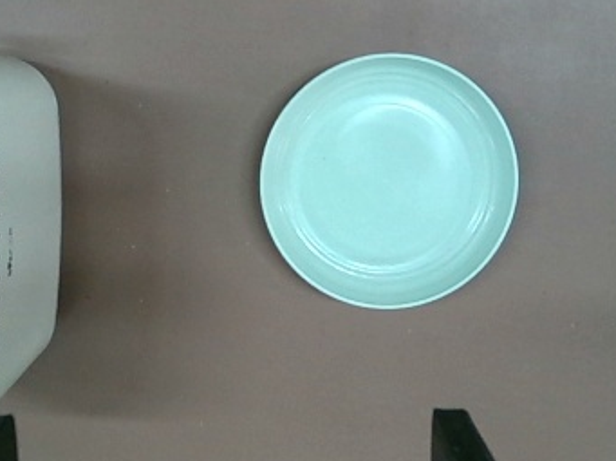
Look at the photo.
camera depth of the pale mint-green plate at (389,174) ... 55.4 cm.
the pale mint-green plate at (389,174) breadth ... 19.8 cm.
